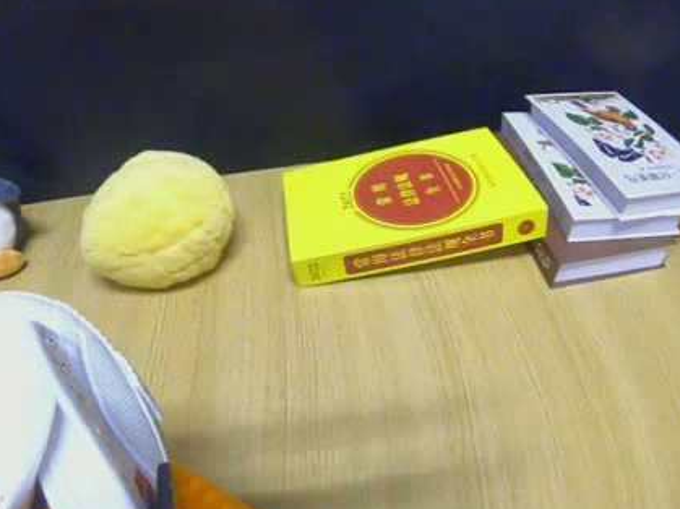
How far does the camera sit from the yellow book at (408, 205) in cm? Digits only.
56.5
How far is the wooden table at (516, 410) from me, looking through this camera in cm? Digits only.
42.3
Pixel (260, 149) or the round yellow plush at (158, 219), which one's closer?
round yellow plush at (158, 219)
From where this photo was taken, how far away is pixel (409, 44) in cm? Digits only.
68.7
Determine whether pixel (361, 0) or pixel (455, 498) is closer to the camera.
pixel (455, 498)
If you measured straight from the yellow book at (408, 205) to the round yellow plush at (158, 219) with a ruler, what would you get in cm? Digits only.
26.0
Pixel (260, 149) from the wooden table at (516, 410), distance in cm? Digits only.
56.3
